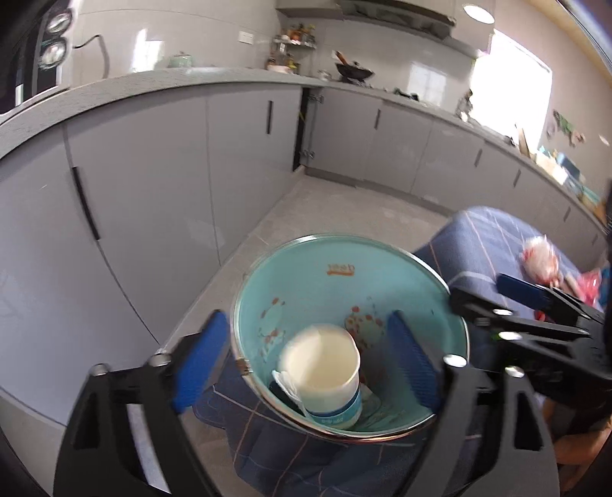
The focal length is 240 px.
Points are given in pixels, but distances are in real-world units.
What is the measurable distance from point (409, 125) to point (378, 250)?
154.6 centimetres

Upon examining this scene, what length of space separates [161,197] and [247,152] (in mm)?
436

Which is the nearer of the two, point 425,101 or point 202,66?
point 202,66

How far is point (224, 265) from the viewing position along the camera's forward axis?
0.949m

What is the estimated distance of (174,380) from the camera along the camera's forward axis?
0.070 metres

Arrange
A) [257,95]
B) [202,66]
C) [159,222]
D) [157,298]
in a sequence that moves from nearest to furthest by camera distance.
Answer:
[159,222] < [157,298] < [257,95] < [202,66]

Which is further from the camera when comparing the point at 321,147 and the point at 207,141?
the point at 321,147

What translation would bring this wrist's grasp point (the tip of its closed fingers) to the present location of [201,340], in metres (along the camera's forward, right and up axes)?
(-0.037, -0.047, -0.005)

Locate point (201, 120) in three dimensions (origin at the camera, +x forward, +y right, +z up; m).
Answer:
(0.506, -0.275, 0.343)

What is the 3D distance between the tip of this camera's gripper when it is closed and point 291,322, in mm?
218

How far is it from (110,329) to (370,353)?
0.563 m

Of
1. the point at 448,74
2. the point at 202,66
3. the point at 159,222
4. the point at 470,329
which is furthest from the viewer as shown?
the point at 448,74

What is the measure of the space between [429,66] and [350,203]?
1.537 m

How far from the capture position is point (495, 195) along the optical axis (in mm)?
1414

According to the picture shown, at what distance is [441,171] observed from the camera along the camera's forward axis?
148.7cm

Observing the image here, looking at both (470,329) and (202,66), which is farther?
(202,66)

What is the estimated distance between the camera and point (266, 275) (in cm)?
24.6

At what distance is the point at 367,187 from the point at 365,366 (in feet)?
5.393

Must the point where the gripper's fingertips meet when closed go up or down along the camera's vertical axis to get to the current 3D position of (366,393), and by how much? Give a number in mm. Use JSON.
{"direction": "down", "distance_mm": 169}

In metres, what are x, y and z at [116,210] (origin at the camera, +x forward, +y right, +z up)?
(0.354, -0.379, 0.083)

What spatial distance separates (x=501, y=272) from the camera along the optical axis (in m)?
0.239

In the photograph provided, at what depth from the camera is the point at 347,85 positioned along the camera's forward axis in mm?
1323

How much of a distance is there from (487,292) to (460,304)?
141 millimetres

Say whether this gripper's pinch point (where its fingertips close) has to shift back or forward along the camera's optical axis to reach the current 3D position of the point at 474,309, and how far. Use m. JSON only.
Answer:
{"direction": "back", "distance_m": 0.027}

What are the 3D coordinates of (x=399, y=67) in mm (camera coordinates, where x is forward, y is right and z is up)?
(1496, 821, 1623)

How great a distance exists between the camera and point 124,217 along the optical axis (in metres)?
0.383

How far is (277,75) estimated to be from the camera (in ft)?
2.409
